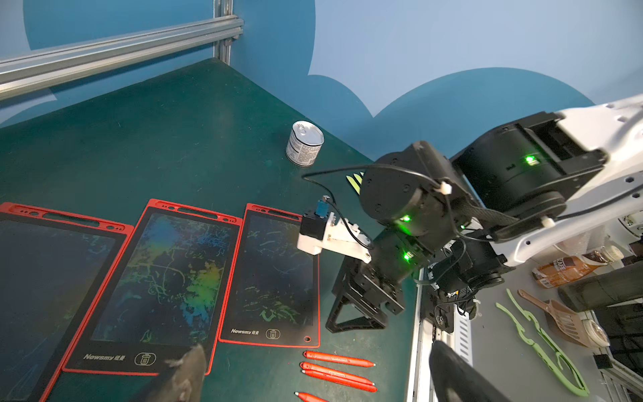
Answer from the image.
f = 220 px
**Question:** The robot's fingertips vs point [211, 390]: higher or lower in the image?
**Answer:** The robot's fingertips are higher in the image.

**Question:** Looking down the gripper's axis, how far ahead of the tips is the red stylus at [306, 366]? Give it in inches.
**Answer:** The red stylus at [306, 366]: 5.1 inches.

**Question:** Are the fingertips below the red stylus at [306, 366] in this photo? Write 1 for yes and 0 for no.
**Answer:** 0.

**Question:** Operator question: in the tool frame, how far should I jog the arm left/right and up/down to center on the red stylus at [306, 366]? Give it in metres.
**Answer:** Move 0.015 metres left and 0.225 metres down.

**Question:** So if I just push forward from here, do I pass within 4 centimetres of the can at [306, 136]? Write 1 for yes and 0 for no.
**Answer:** 1

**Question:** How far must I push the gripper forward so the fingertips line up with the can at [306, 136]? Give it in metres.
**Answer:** That'd be 0.444 metres.

